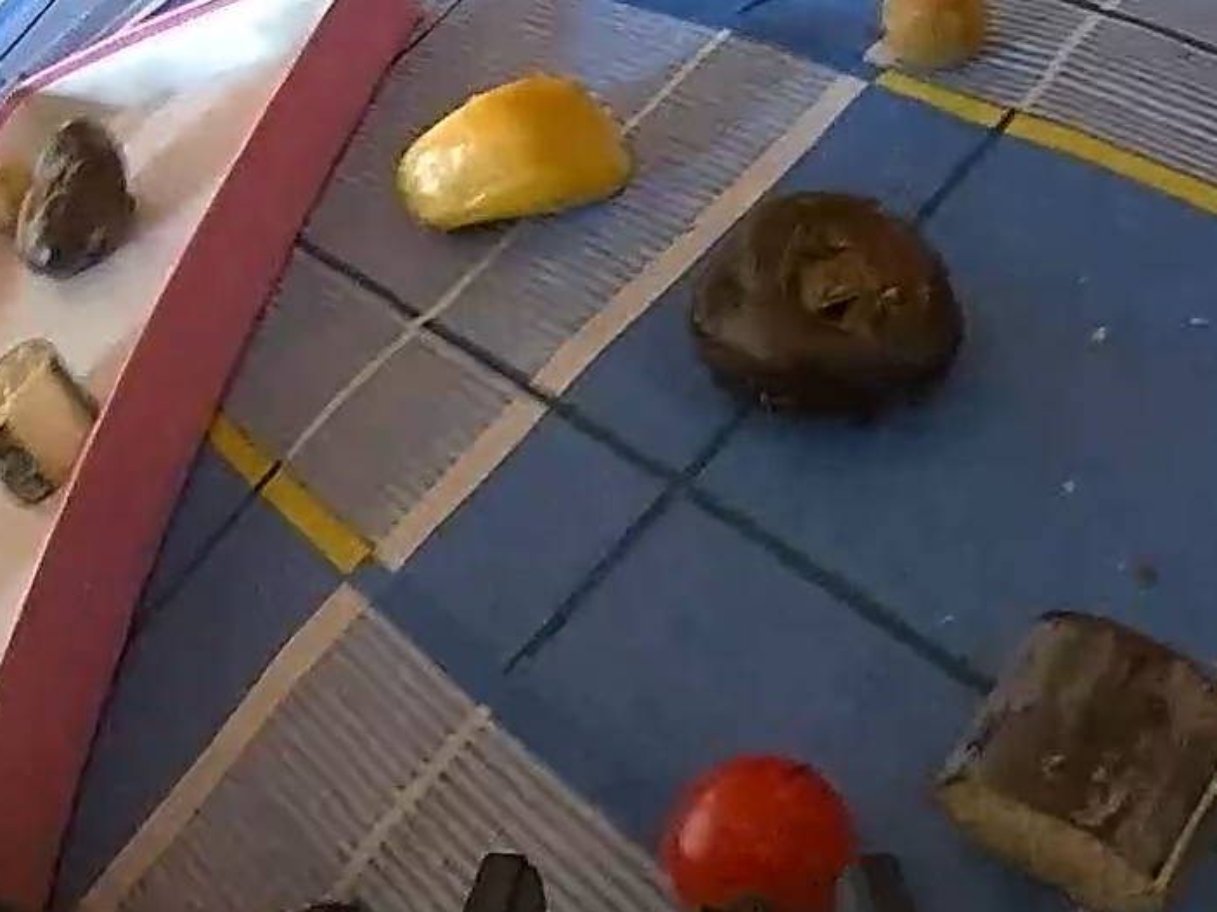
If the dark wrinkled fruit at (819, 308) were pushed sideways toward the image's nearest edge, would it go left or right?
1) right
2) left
1

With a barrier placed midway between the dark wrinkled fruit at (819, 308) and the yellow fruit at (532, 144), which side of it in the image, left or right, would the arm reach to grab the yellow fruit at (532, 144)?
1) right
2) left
2

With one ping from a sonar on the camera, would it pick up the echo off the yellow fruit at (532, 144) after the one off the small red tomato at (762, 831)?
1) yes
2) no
1

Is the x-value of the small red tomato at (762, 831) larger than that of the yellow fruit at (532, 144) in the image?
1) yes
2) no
1

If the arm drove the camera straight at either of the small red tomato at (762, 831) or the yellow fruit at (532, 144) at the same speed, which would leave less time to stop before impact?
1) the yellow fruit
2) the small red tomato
2

